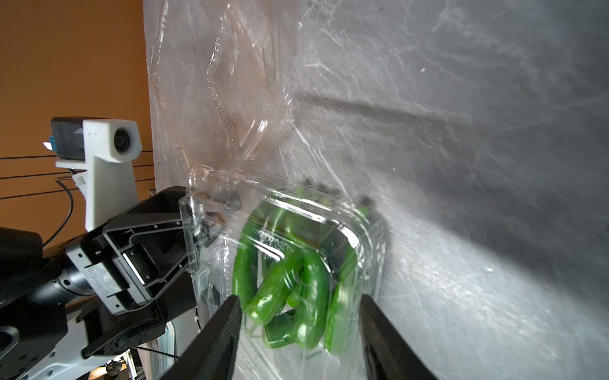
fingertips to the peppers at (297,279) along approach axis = 3.9 cm
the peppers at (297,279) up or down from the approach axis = down
